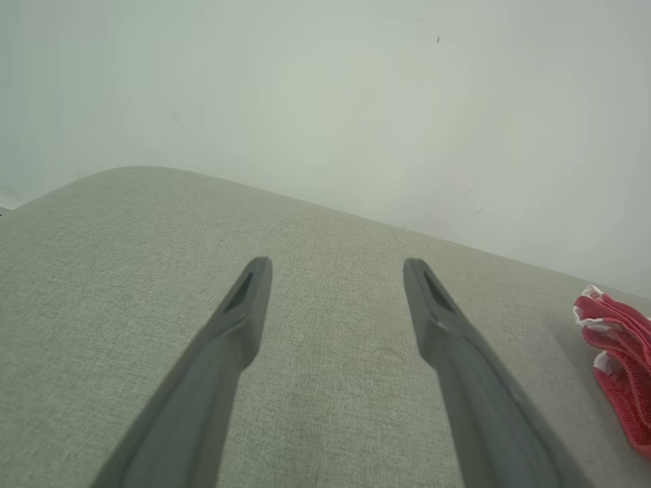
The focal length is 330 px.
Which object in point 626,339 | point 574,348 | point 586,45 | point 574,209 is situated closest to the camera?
point 626,339

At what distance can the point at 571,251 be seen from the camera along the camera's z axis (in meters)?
0.642

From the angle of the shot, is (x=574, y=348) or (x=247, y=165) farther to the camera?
(x=247, y=165)

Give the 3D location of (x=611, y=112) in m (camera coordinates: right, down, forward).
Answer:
(0.467, -0.216, 0.516)

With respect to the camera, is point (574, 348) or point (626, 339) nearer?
point (626, 339)

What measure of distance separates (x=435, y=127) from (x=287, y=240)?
14.41 inches

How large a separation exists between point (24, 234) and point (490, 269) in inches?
18.80

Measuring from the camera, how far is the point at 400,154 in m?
0.581

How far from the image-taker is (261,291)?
9.3 cm

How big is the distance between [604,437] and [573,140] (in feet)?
1.641

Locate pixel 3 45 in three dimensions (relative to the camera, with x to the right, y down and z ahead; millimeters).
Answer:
(-582, -358, 548)

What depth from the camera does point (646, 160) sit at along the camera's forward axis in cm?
54.7

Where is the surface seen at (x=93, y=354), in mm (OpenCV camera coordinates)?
(-139, 66, 196)

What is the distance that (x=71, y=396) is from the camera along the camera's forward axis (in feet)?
0.569

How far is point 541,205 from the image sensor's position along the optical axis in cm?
60.3

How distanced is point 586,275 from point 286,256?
0.671 m

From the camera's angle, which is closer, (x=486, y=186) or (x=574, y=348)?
(x=574, y=348)

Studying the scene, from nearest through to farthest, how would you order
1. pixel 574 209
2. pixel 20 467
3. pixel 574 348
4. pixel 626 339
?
1. pixel 20 467
2. pixel 626 339
3. pixel 574 348
4. pixel 574 209

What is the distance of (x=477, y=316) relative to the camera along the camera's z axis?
0.302 m

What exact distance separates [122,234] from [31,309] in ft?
0.326

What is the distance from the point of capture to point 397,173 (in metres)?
0.599

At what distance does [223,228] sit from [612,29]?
2.057 ft

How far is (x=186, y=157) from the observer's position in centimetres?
61.9
